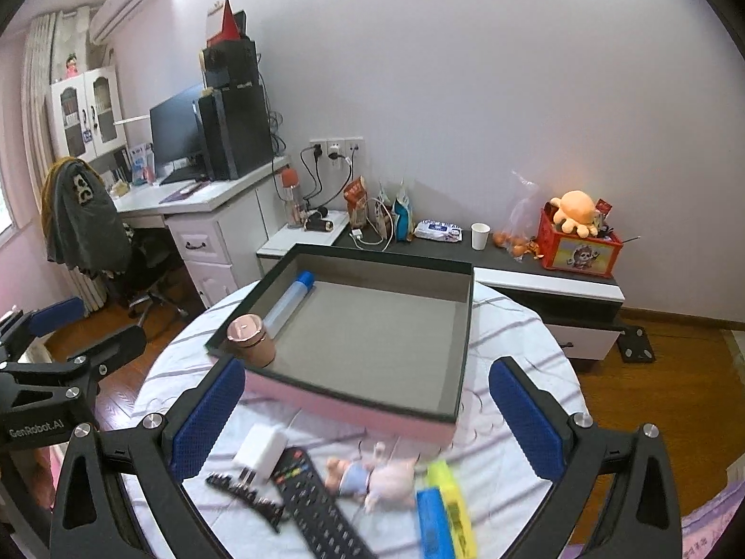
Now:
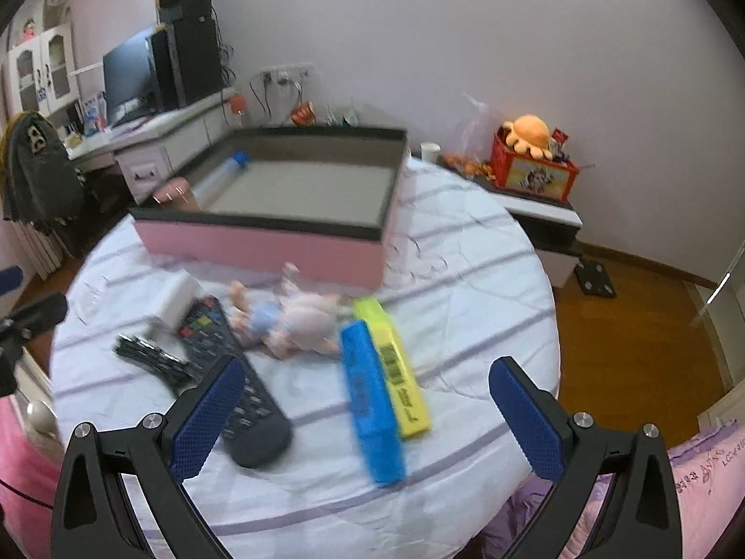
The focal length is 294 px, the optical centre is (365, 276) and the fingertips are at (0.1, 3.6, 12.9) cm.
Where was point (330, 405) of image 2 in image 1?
[406, 543]
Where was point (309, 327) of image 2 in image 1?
[393, 494]
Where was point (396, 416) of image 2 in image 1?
[455, 553]
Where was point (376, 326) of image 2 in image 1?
[445, 487]
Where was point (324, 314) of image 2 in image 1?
[405, 484]
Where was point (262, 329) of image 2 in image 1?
[352, 488]
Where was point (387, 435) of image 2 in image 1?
out of view
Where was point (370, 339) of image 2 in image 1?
[441, 500]
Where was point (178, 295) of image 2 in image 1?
[270, 450]
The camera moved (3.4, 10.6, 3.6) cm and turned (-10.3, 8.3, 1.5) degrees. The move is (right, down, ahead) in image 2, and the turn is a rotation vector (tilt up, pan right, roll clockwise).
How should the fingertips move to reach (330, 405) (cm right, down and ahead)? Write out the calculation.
Same point in image 1: (406, 543)
Lens distortion: too large to triangulate
Estimated depth ≈ 17.0 cm
Right of the camera ≈ -2.2 cm
Down from the camera ≈ 8.1 cm
From the fingertips = (right, down, depth) - fingertips = (-2.2, 8.1, 17.0) - (0.1, 3.6, 12.9) = (-2.3, 4.5, 4.1) cm
Would closing now pinch that exact spot? no
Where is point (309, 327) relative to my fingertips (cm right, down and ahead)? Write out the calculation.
Same point in image 1: (393, 494)
Lens distortion: too large to triangulate
Estimated depth ≈ 18.2 cm
Right of the camera = (x - centre x) · depth / focal length = (309 - 365) · 18.2 / 294 = -3.5 cm
Down from the camera = (y - centre y) · depth / focal length = (327 - 276) · 18.2 / 294 = 3.2 cm
From the fingertips = (right, down, depth) - fingertips = (-3.5, 3.2, 18.2) - (0.1, 3.6, 12.9) = (-3.6, -0.4, 5.3) cm
Would closing now pinch that exact spot? no
